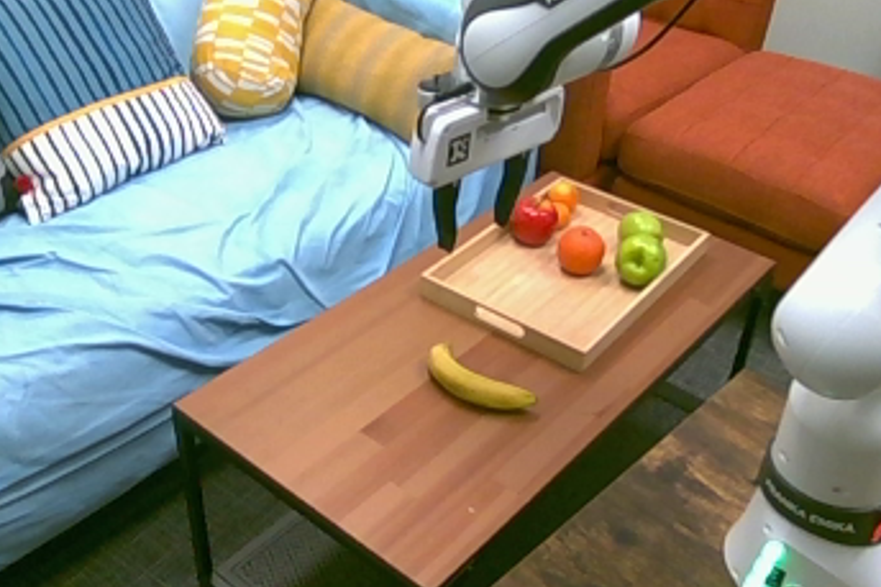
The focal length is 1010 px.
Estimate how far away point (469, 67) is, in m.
0.883
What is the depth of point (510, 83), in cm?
86.3
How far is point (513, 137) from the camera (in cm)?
107.6
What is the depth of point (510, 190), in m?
1.132
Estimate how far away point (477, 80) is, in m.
0.884
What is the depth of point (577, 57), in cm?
87.8
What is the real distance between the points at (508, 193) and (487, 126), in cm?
11.7
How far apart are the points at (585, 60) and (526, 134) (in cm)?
20.4
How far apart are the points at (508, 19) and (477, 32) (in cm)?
3.2
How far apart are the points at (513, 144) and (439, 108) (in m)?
0.124
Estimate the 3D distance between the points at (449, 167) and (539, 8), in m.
0.234
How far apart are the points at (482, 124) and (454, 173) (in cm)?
5.7
